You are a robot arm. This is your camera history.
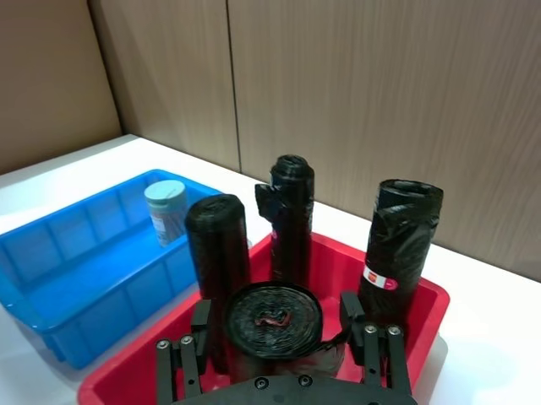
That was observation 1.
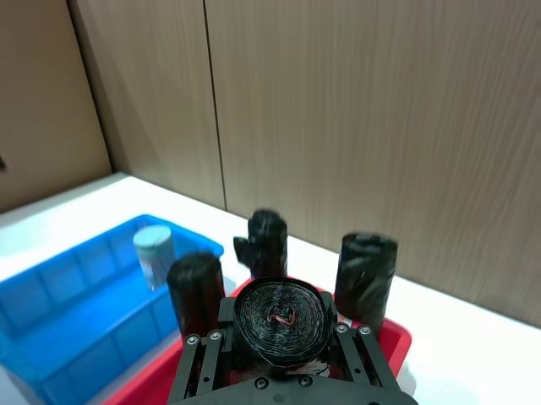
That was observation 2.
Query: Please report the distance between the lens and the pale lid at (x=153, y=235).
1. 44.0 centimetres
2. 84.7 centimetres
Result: 1
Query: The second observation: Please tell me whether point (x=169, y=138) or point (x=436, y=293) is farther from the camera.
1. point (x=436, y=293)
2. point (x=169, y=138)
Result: 2
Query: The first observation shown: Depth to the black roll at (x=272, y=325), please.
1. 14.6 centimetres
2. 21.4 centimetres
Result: 1
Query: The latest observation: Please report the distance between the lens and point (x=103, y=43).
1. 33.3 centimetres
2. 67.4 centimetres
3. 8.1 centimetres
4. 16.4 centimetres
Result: 2
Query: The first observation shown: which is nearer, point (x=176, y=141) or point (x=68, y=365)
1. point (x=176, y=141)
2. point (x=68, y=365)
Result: 2
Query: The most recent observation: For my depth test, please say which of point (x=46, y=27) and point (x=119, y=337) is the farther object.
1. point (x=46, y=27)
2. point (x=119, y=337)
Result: 1
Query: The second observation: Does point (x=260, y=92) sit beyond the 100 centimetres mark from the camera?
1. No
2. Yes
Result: 1
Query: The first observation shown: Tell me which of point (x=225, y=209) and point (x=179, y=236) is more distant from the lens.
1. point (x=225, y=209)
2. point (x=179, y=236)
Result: 2
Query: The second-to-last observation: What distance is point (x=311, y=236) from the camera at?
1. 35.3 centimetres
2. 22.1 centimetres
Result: 1
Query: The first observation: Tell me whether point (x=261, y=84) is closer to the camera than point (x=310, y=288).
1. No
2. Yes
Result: 1
